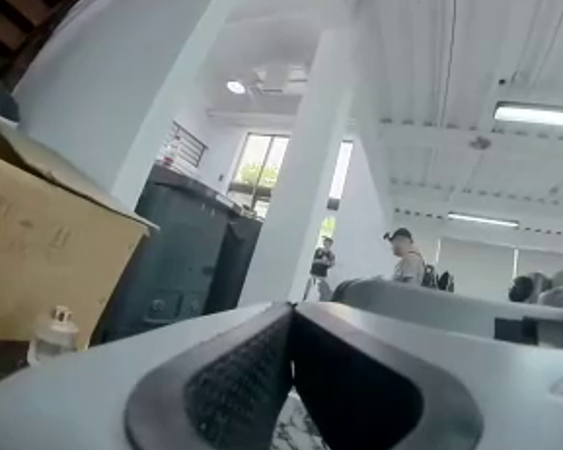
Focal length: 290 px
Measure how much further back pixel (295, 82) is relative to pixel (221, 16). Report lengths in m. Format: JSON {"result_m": 5.3}
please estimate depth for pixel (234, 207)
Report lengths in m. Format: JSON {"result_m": 1.4}
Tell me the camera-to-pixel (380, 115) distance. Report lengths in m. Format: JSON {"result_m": 3.0}
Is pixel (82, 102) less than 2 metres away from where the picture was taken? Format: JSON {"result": true}
